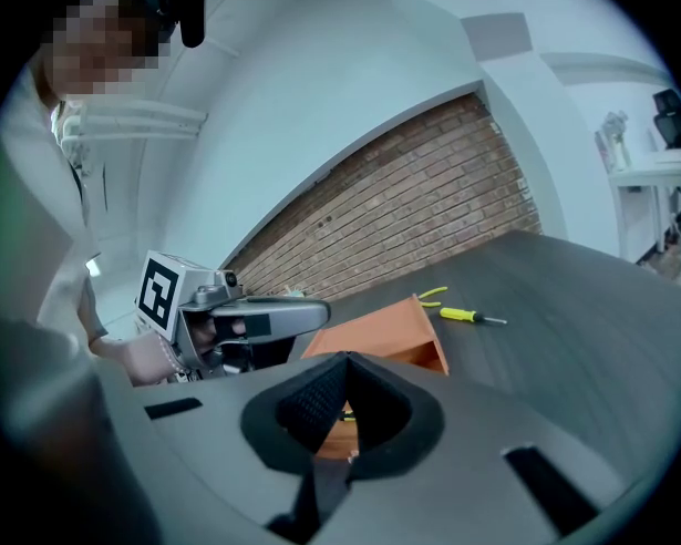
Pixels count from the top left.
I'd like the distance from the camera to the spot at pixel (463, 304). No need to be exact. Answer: 319 millimetres
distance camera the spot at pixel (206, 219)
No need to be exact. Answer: 1339 millimetres
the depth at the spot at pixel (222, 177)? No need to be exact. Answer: 1094 millimetres
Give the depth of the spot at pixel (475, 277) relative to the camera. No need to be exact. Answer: 382 millimetres
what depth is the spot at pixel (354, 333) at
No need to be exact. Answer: 329 millimetres
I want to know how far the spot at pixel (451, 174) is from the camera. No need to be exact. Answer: 650 millimetres
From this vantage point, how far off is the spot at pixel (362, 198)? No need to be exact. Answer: 866 millimetres
